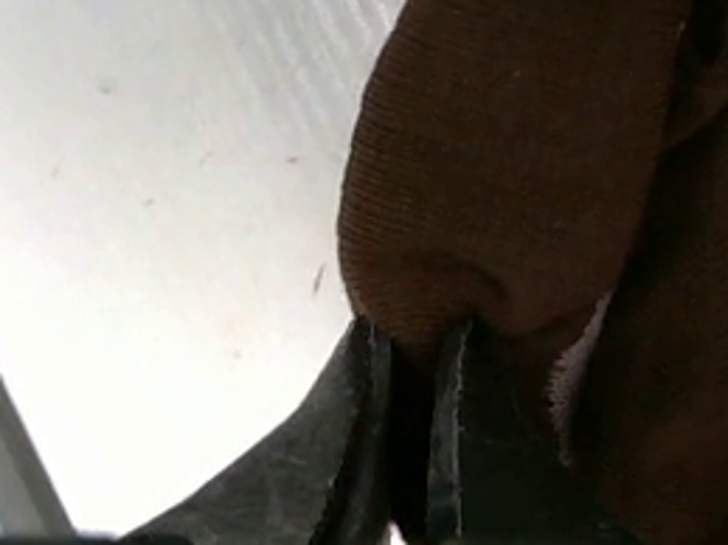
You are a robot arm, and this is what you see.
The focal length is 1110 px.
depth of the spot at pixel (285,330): 189 mm
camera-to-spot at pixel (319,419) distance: 106 mm
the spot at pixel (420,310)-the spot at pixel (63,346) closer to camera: the spot at pixel (420,310)
